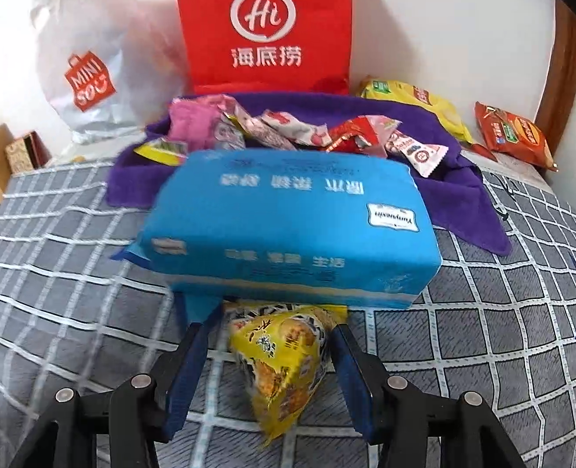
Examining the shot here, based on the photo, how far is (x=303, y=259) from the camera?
4.87 inches

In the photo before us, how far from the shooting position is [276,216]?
0.13 metres

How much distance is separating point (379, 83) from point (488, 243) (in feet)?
0.95

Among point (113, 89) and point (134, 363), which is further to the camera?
point (113, 89)

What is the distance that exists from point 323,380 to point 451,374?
79 millimetres

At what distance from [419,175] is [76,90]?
1.603 feet

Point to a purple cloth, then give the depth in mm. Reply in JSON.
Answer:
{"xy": [467, 207], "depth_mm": 189}

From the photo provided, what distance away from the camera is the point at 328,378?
0.13m

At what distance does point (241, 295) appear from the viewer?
0.511 ft

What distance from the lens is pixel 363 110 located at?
335mm

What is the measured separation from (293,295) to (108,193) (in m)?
0.21

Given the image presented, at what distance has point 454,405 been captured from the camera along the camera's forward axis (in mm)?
61

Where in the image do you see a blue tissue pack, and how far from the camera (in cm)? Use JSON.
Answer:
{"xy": [290, 225], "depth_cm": 12.7}

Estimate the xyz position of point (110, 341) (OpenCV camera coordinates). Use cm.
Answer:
(-11.1, 6.6, 13.4)

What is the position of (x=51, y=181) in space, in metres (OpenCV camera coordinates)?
(-0.317, -0.082, 0.261)

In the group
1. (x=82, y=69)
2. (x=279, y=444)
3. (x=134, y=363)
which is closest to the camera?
(x=279, y=444)

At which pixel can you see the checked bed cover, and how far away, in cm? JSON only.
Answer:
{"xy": [44, 278], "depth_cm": 16.5}

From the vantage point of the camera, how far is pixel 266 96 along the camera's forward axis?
0.34m

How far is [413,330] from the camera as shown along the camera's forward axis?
5.72 inches

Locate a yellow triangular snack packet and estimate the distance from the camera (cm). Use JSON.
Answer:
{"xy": [286, 357], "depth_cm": 9.6}

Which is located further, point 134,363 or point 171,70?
point 171,70
